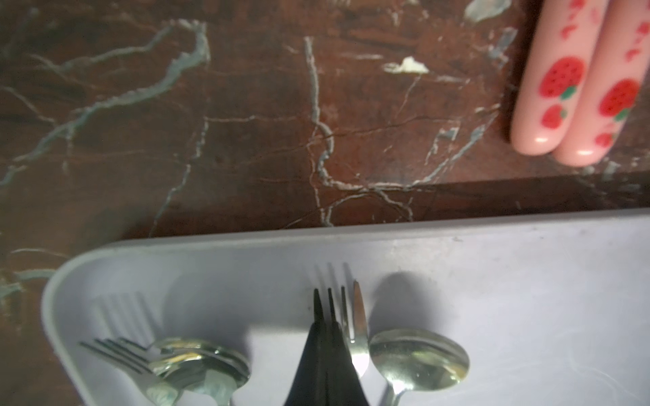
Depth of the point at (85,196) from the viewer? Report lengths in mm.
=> 84 mm from the camera.
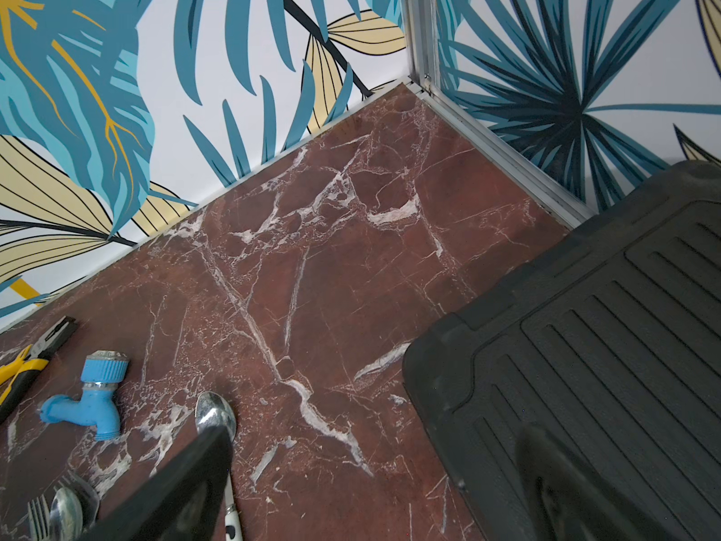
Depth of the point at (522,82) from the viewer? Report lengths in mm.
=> 341 mm from the camera.
